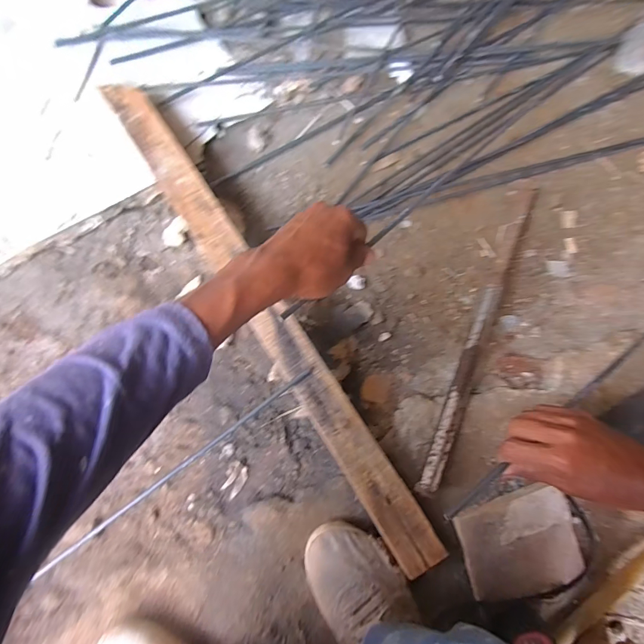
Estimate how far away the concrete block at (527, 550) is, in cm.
47.7
